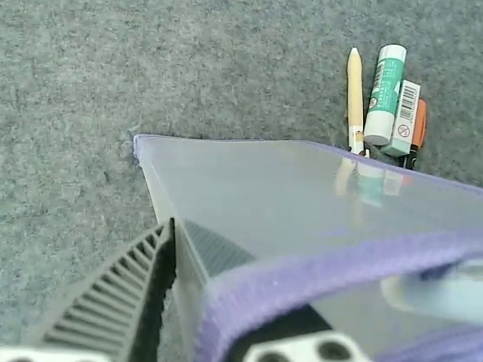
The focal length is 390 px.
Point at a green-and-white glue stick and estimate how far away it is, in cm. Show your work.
Position in the image: (383, 103)
Opposite edges: (375, 145), (394, 44)
Size in the image = sqrt((394 - 375)^2 + (145 - 44)^2) = 103 px
Actual size ≈ 8.3 cm
Distance from the camera = focal length * actual size / size in the image = 390 * 8.3 / 103 = 31.4 cm
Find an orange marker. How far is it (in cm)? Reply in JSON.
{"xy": [408, 162], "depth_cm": 30.5}
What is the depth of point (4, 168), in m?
0.253
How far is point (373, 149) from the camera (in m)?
0.307
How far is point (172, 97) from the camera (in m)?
0.284
